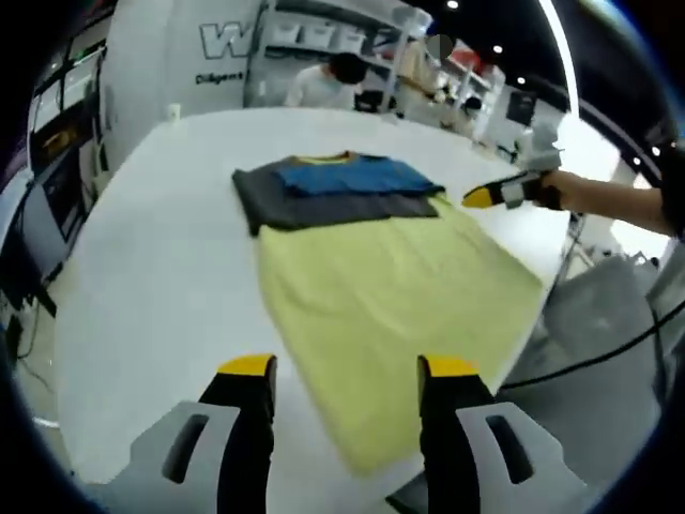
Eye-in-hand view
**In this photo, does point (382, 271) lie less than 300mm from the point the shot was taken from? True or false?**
true

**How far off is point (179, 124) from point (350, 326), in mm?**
875mm

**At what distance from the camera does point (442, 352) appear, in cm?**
17.6cm

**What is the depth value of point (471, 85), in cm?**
282.4cm

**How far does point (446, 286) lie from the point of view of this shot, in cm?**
23.6cm

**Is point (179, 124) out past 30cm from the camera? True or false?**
true

